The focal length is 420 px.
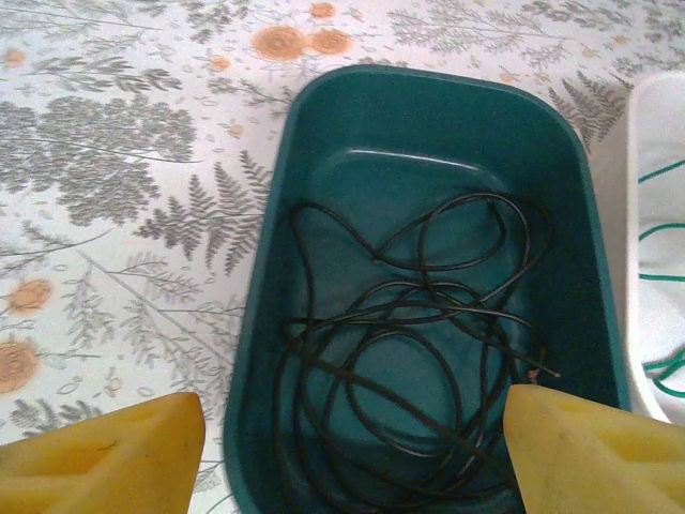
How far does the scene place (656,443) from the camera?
68 mm

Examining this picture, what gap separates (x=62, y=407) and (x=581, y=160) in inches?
11.86

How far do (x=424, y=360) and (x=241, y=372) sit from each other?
0.369 ft

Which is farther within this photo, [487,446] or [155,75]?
[155,75]

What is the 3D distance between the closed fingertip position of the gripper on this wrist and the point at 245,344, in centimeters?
8.4

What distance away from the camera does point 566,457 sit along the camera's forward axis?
0.225 feet

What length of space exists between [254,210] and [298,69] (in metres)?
0.130

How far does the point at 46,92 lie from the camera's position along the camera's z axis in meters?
0.291

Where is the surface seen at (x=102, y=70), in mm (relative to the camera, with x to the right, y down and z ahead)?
(-180, -138, 304)

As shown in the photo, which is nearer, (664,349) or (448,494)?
(448,494)

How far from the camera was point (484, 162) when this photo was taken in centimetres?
28.2

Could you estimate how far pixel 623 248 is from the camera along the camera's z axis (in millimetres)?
207

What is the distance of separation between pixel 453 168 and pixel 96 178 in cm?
23.6

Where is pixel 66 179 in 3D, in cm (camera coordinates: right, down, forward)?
(-17.9, -5.0, 26.4)

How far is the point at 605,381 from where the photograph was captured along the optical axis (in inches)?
7.09

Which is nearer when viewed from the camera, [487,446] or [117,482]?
[117,482]

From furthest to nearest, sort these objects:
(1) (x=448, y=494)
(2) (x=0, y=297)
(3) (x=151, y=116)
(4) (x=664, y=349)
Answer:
1. (3) (x=151, y=116)
2. (4) (x=664, y=349)
3. (2) (x=0, y=297)
4. (1) (x=448, y=494)

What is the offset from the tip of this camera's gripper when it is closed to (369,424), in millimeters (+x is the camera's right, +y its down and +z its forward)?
(10, 50, 118)

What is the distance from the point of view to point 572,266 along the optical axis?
21.5 centimetres

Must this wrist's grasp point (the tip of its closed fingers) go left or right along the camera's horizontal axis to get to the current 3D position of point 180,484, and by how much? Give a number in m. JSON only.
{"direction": "left", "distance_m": 0.035}

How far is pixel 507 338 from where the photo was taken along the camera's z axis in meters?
0.240

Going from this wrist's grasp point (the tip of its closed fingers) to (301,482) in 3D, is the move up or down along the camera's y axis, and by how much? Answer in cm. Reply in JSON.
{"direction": "down", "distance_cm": 7.4}

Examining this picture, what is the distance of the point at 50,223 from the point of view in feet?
0.823

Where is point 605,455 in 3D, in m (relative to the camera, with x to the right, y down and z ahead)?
(0.039, 0.030, 0.062)

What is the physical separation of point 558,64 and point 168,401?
39.6cm

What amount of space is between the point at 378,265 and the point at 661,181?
0.744 feet

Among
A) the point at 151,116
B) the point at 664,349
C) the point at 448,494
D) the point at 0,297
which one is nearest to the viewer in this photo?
the point at 448,494
